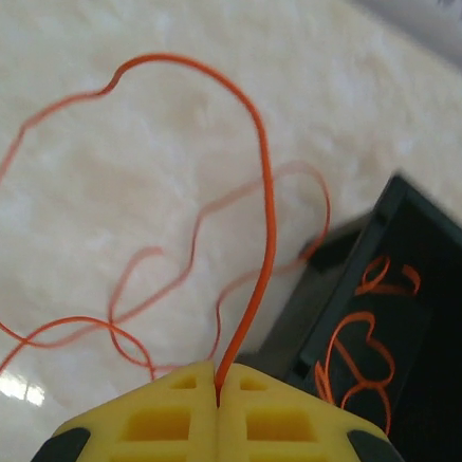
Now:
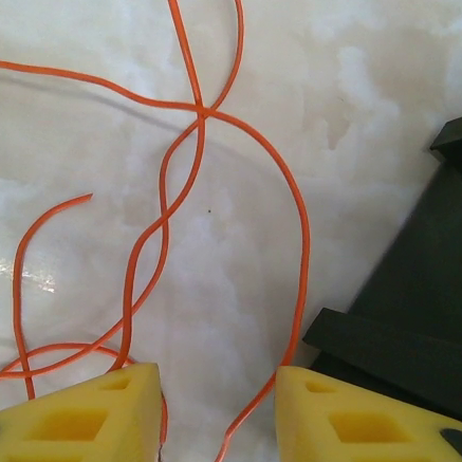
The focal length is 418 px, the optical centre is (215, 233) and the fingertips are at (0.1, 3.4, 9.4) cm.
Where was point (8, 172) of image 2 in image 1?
[108, 227]
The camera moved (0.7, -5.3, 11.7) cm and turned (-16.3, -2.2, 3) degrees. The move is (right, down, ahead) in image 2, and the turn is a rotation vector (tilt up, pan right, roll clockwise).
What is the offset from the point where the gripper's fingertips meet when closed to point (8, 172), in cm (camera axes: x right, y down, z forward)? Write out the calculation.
Match in image 1: (108, 227)
Lens distortion: small
Without the rotation = (108, 227) rotated by (16.3, 2.2, -3) degrees = (117, 110)
Parallax in x = 117 - 8 = 109 px
Pixels from centre = 117 - 215 = -98 px
Depth = (focal length · move right - pixels from centre · move ahead) / parallax = (418 · 0.7 - (-98) · 11.7) / 109 = (292.6 - (-1146.6)) / 109 = 1439.2 / 109 = 13.2 cm
Right of the camera = (x - centre x) · depth / focal length = (8 - 215) · 13.2 / 418 = -6.5 cm
Down from the camera = (y - centre y) · depth / focal length = (172 - 233) · 13.2 / 418 = -1.9 cm
From the fingertips = (right, down, depth) - fingertips = (-6.5, -1.9, 13.2) - (0.1, 3.4, 9.4) = (-6.6, -5.3, 3.8) cm
Would closing now pinch that exact spot? no
